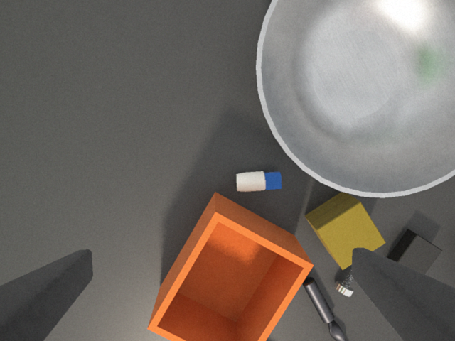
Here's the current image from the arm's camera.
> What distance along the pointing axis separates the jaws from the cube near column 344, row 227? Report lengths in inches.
5.1 inches from the fingertips.
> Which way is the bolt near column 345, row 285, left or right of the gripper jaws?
Easy: right.
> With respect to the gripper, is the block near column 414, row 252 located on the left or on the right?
The answer is right.
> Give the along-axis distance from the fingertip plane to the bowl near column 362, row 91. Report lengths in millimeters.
159 millimeters in the pointing direction.
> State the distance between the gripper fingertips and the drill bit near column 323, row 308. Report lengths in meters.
The fingertips are 0.203 meters from the drill bit near column 323, row 308.
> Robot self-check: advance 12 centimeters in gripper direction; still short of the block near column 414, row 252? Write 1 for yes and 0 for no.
1
